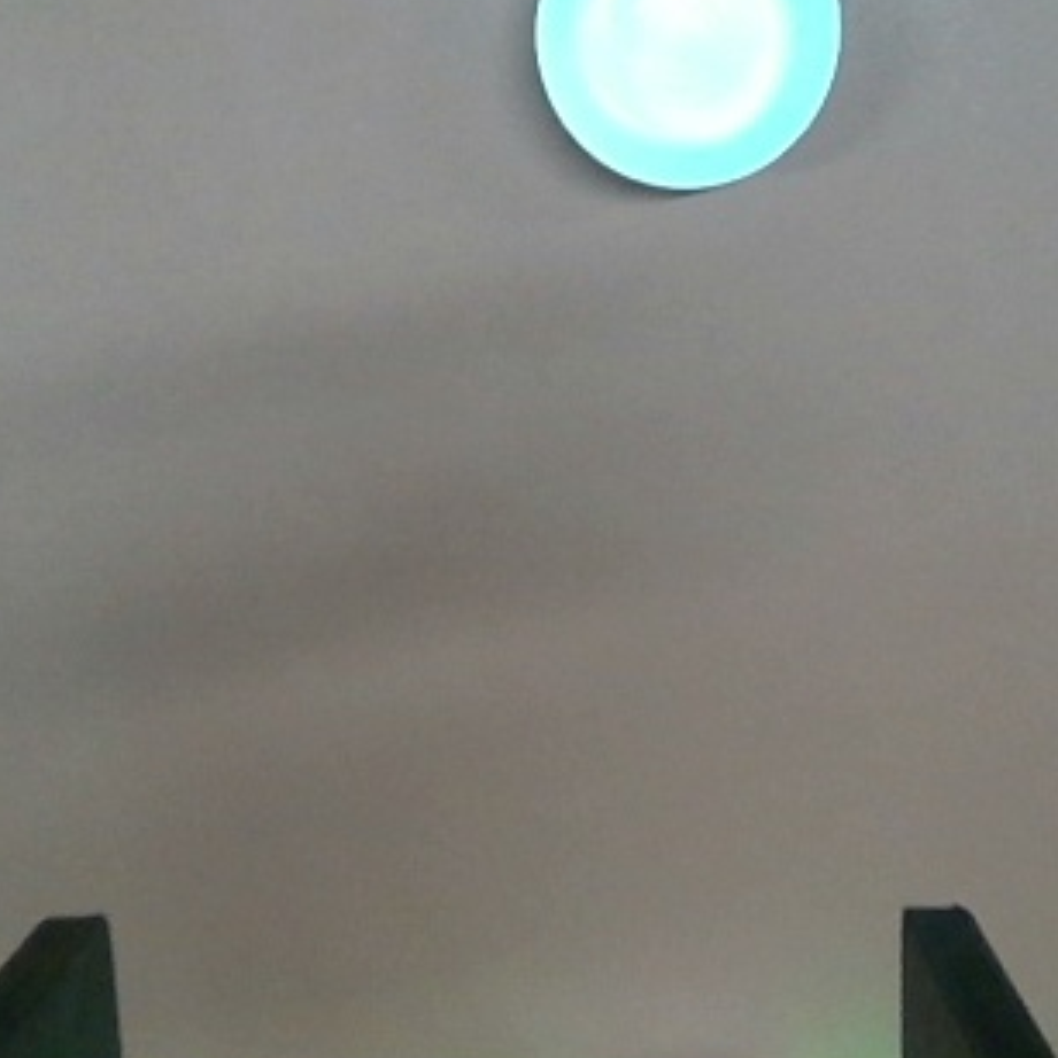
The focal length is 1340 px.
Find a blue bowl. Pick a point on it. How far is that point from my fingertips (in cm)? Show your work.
Where the fingertips would meet: at (510, 932), depth ≈ 16.4 cm
Blue bowl: at (684, 12), depth ≈ 55.6 cm
Forward = object depth - fingertip depth = 55.6 - 16.4 = 39.2 cm
Right of the fingertips ≈ 4.7 cm
Down from the fingertips ≈ -24.1 cm
Total distance = sqrt(forward^2 + right^2 + down^2) = sqrt(39.2^2 + 4.7^2 + (-24.1)^2) = 46.3 cm
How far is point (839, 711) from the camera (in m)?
0.65
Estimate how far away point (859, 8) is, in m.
0.56
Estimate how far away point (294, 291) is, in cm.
59.4
